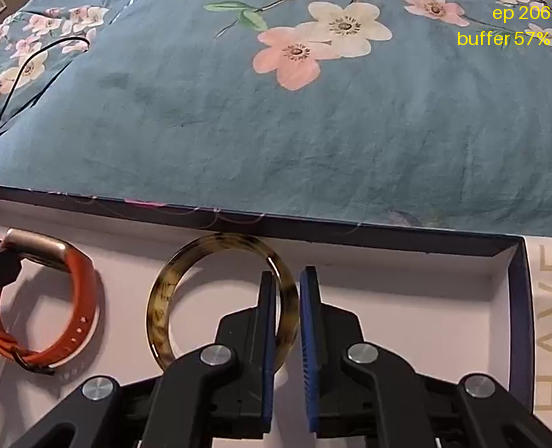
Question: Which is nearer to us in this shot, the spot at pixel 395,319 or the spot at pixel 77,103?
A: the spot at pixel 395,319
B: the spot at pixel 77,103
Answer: A

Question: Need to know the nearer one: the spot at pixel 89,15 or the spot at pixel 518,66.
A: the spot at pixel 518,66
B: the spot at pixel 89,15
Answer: A

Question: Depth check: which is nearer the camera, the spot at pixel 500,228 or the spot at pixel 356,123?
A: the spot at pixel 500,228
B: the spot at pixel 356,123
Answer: A

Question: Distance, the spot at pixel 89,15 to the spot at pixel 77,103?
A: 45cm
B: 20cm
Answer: A

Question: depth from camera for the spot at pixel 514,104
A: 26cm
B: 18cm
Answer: A

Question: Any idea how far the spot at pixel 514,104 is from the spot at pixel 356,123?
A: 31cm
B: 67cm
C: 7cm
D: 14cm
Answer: D

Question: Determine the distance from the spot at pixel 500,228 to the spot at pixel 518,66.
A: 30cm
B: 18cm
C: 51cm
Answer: B

